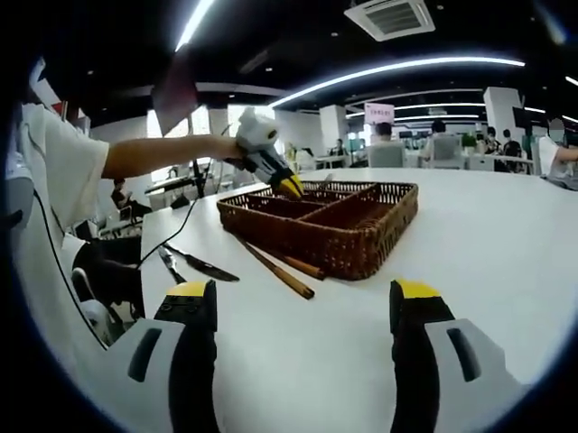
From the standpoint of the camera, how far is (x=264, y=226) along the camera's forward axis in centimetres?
26.0

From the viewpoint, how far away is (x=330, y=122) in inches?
231.35

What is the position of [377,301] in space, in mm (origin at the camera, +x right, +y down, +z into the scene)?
(66, 86, 136)

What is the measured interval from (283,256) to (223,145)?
0.262m

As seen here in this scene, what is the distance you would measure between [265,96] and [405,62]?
3891 mm

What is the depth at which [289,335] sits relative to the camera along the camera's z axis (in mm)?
116

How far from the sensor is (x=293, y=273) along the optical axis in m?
0.199

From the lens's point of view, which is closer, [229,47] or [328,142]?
[229,47]

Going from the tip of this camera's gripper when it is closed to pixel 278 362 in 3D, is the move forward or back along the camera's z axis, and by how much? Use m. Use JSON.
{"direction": "back", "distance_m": 0.036}

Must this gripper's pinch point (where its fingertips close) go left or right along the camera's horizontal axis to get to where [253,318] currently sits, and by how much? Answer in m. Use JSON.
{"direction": "left", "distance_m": 0.050}

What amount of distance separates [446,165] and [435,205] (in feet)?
6.681

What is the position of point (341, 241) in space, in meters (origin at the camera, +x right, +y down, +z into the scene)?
(0.039, 0.038, 0.172)

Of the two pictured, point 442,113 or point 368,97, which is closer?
point 442,113

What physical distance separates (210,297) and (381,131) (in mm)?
2306

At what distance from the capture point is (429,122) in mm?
3971

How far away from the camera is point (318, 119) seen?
625.4 cm

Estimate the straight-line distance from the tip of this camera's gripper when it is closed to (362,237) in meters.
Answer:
0.059

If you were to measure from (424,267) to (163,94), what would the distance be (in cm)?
134.0

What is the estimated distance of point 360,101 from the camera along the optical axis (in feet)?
16.140

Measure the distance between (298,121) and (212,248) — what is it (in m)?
6.121

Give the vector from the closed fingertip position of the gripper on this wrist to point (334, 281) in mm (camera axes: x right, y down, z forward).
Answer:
(23, 26, 48)

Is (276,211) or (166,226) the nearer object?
(276,211)

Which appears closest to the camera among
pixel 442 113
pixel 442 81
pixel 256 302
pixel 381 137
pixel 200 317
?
pixel 200 317

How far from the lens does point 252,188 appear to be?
2.954ft

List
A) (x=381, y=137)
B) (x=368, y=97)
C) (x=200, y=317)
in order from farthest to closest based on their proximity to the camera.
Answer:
(x=368, y=97) > (x=381, y=137) > (x=200, y=317)

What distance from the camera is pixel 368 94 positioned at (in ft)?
15.086

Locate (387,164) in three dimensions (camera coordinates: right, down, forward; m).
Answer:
(1.007, -0.408, 1.993)
